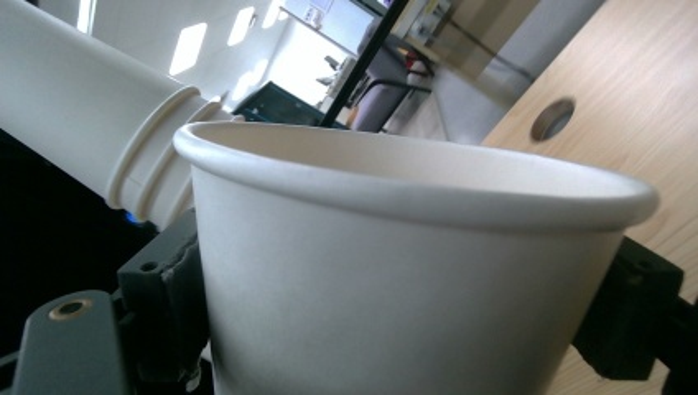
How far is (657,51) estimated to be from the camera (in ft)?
0.88

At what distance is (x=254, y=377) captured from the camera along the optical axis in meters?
0.06

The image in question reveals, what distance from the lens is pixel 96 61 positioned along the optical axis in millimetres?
191

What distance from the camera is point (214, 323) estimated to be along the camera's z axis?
0.227ft

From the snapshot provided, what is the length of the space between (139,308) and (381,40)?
1.13 metres

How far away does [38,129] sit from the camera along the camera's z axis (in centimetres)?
18.9

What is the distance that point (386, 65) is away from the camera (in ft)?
10.75

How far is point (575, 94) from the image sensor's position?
1.085 ft

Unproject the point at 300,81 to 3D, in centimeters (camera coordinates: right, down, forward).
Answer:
(-56.7, -138.8, 428.3)

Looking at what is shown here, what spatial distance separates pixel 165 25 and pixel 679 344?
12.752 feet

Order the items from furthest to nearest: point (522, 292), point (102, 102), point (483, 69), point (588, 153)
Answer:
1. point (483, 69)
2. point (588, 153)
3. point (102, 102)
4. point (522, 292)

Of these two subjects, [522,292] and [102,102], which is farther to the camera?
[102,102]

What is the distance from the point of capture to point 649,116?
248 millimetres

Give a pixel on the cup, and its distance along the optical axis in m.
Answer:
(395, 272), 0.046 m

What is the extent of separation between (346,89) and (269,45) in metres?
3.49

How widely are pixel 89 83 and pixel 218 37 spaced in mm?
4286

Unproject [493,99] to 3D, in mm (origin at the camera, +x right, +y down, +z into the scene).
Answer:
(639, -430, 1569)

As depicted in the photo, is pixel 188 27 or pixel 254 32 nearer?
pixel 188 27
